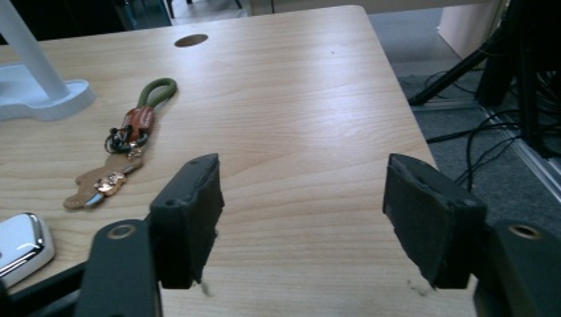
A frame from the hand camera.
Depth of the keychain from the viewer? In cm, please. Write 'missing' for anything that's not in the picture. It's about 22.2 cm away.
